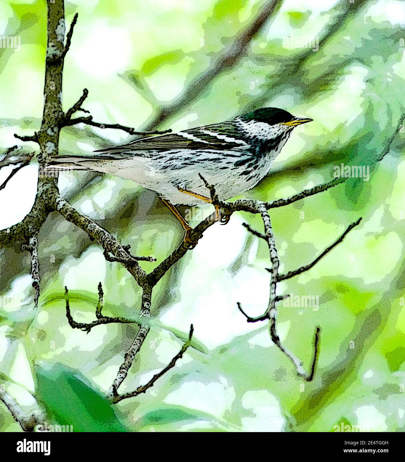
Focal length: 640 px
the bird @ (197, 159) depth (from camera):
314mm
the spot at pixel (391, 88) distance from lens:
331mm
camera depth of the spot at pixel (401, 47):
332mm
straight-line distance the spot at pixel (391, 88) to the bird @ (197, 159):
108mm
